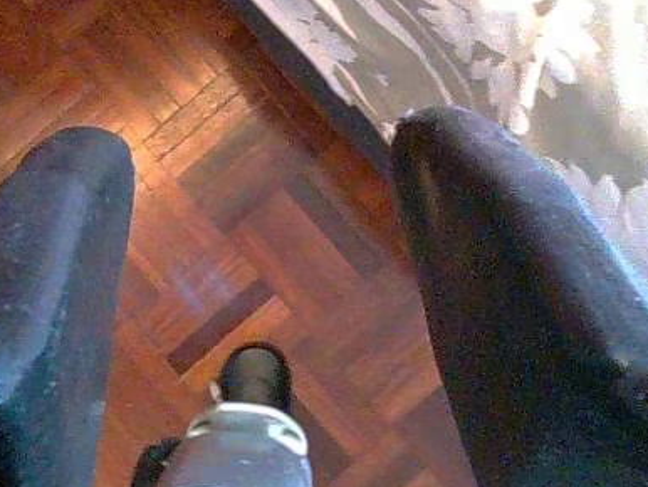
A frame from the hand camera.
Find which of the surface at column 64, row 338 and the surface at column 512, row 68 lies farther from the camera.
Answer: the surface at column 512, row 68
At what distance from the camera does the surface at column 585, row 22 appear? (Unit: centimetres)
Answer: about 27.0 centimeters
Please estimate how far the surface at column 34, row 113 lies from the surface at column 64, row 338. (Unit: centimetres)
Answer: about 65.7 centimeters
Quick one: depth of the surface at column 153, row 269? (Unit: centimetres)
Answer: about 66.3 centimeters
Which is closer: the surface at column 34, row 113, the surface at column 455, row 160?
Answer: the surface at column 455, row 160
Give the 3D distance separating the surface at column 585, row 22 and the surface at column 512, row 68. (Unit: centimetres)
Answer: about 3.7 centimeters
